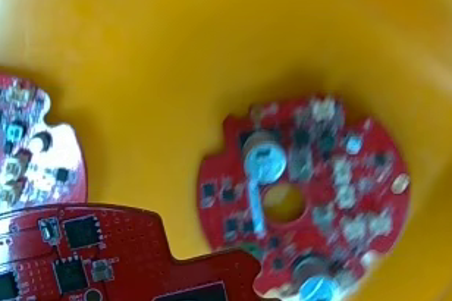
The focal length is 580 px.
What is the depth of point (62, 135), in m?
0.222
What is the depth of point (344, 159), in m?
0.240
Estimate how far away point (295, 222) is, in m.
0.249
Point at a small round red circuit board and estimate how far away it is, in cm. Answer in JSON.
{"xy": [307, 193], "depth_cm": 24.5}
